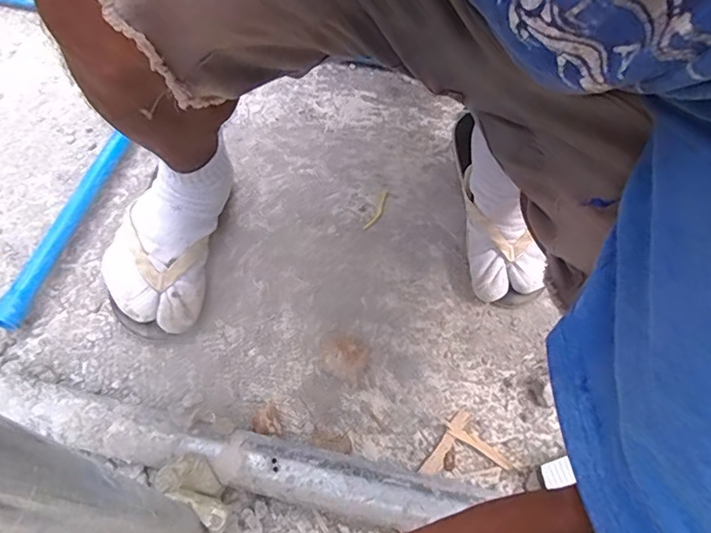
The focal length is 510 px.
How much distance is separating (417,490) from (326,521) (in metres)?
0.098

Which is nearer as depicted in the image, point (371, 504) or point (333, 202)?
point (371, 504)

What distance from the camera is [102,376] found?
51.8 cm

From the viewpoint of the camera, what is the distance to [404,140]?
722 mm

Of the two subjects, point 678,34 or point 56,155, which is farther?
point 56,155

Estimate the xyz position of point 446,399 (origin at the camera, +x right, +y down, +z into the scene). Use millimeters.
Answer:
(94, 138, 530)

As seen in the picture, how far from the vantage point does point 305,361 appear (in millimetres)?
543

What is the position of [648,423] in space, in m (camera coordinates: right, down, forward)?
(0.108, 0.058, 0.192)

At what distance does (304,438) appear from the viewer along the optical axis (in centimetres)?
50.2

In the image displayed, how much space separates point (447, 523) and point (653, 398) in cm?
12.1

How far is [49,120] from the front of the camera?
27.60 inches

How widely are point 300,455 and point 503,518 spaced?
231 millimetres

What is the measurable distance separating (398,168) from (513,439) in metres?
0.368

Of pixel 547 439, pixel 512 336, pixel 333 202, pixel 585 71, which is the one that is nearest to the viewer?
pixel 585 71

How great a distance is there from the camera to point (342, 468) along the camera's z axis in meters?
0.436

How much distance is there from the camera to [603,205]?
28.0 centimetres

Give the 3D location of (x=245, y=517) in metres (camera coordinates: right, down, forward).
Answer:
(-0.100, 0.227, 0.457)

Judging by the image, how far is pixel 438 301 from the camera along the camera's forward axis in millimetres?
592

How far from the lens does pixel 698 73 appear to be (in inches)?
6.75

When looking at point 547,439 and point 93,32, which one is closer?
point 93,32

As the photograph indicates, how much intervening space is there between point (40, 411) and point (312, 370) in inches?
9.93

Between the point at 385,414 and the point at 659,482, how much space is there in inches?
13.70

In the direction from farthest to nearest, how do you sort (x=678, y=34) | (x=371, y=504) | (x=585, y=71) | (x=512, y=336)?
(x=512, y=336), (x=371, y=504), (x=585, y=71), (x=678, y=34)
